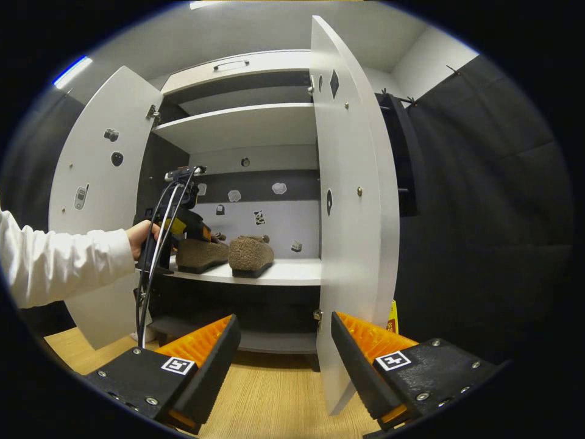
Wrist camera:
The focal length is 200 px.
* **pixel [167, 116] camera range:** 42.8 cm
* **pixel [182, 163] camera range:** 58.3 cm
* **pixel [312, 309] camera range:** 55.9 cm
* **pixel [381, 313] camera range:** 10.4 cm
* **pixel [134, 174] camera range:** 34.6 cm
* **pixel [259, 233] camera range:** 61.9 cm
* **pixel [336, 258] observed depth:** 23.2 cm
